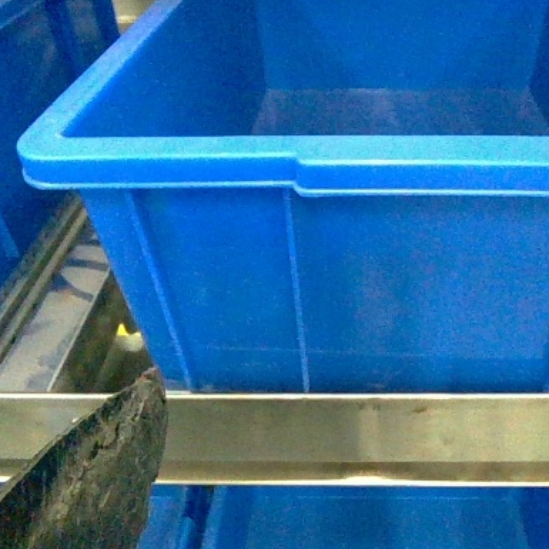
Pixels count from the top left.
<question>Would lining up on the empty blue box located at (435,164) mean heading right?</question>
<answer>Yes</answer>
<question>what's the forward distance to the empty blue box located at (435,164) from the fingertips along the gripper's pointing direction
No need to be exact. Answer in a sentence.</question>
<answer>The forward distance from the fingertips along the tool axis to the empty blue box located at (435,164) is 5 in.</answer>
